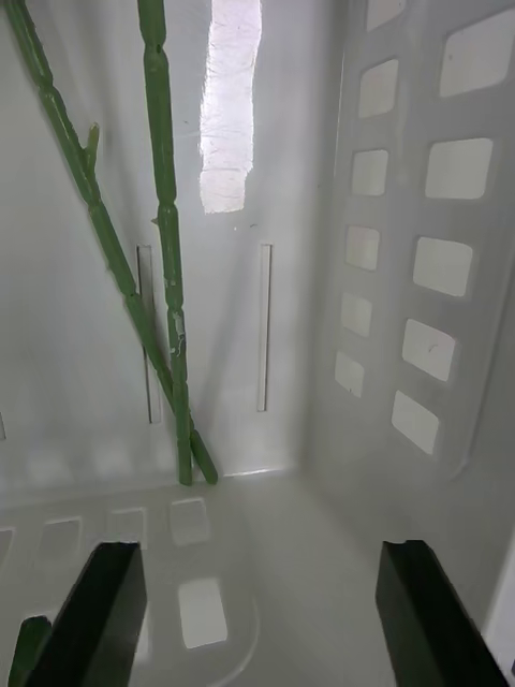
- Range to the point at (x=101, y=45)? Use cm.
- About 13.1 centimetres from the camera.
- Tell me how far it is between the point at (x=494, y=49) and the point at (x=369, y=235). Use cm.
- roughly 6.1 centimetres
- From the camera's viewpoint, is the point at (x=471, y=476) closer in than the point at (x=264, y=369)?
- yep
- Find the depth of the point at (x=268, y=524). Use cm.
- Looks like 17.6 centimetres.
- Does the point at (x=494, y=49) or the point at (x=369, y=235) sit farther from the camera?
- Looks like the point at (x=369, y=235).
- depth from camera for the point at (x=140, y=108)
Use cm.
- Close to 14.0 centimetres.
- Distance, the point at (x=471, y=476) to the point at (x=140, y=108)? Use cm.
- They're about 15.3 centimetres apart.
